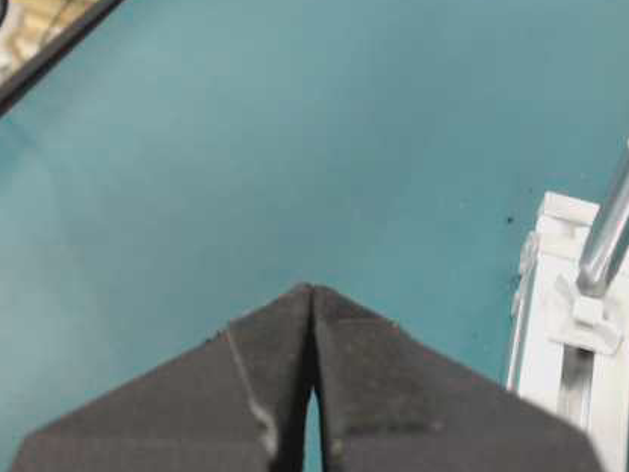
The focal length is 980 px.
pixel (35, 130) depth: 35.1 cm
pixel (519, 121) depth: 39.1 cm
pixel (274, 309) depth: 13.7 cm
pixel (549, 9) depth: 45.2 cm
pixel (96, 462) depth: 8.4 cm
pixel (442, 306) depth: 31.7 cm
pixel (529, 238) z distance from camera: 32.7 cm
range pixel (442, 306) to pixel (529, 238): 3.9 cm
